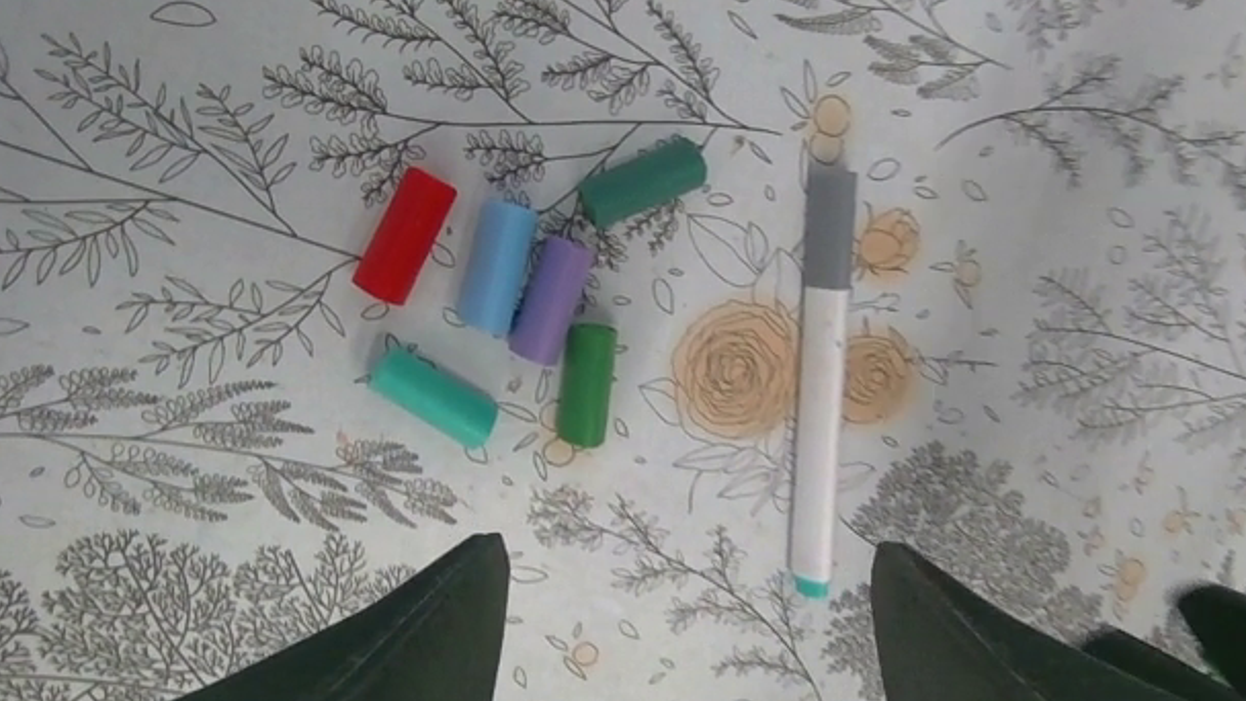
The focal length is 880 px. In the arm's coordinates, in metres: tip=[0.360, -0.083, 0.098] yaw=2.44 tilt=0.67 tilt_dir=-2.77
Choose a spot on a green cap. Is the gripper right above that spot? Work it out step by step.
Green cap: at (591, 345)
Where the gripper would land: (582, 427)
Error right in the image ≈ 0.003 m
Error up in the image ≈ 0.021 m
Image right, in the arm's axes = (cos(yaw), sin(yaw)) = (cos(2.44), sin(2.44)) = (-0.764, 0.645)
Image up, in the arm's axes = (-sin(yaw), cos(yaw)) = (-0.645, -0.764)
Move = error right × image right + error up × image up = 0.003 × (-0.764, 0.645) + 0.021 × (-0.645, -0.764) = (-0.016, -0.014) m
Goal = tip + move = (0.360, -0.083) + (-0.016, -0.014) = (0.344, -0.097) m
Length of the move = √((-0.016)² + (-0.014)²) = 0.021 m
Lined up (within 0.02 m)? 0.021 ≥ 0.02, so no
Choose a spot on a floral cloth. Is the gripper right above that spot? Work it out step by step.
Floral cloth: at (1206, 150)
Where the gripper would land: (582, 427)
Error right in the image ≈ 0.205 m
Error up in the image ≈ 0.069 m
Image right, in the arm's axes = (cos(yaw), sin(yaw)) = (cos(2.44), sin(2.44)) = (-0.764, 0.645)
Image up, in the arm's axes = (-sin(yaw), cos(yaw)) = (-0.645, -0.764)
Move = error right × image right + error up × image up = 0.205 × (-0.764, 0.645) + 0.069 × (-0.645, -0.764) = (-0.201, 0.080) m
Goal = tip + move = (0.360, -0.083) + (-0.201, 0.080) = (0.159, -0.003) m
Length of the move = √((-0.201)² + 0.080²) = 0.216 m
Lined up (within 0.02 m)? 0.216 ≥ 0.02, so no
